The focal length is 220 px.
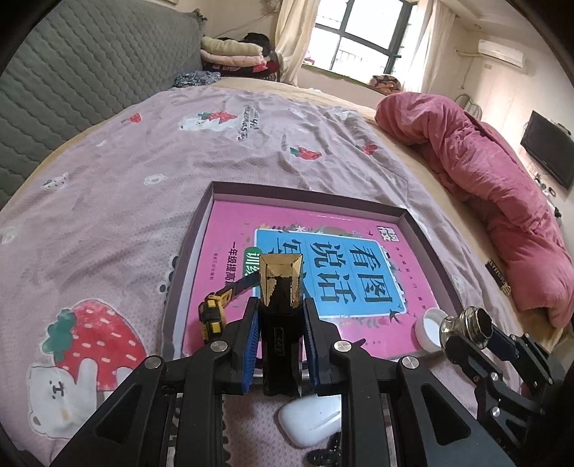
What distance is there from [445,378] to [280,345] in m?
0.22

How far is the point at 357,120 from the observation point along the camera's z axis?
65.5cm

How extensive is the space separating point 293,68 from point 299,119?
1.94 m

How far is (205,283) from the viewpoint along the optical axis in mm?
197

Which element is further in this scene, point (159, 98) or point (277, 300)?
point (159, 98)

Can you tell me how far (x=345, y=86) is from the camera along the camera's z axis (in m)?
2.22

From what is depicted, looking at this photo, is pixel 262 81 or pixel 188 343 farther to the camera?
pixel 262 81

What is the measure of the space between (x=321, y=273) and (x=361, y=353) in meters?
0.16

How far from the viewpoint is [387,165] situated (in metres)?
0.50

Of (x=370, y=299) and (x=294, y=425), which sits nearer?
(x=294, y=425)

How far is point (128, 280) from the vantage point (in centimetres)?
17.9

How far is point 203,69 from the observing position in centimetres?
123.2

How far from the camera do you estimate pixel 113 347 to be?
12.8cm

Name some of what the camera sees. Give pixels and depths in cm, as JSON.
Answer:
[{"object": "shallow purple box", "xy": [287, 193], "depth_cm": 29.0}, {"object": "faceted gold cap", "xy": [281, 284], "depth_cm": 10.7}, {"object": "pink book", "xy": [230, 223], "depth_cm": 25.9}, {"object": "white earbud case", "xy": [310, 419], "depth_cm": 13.0}, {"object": "white cap", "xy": [429, 329], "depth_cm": 19.4}]

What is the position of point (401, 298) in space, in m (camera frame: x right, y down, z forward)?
(0.137, 0.061, 0.227)

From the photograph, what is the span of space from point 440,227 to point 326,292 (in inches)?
12.51

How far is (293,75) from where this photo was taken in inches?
73.76

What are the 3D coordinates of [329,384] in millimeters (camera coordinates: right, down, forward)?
(16, 48, 65)
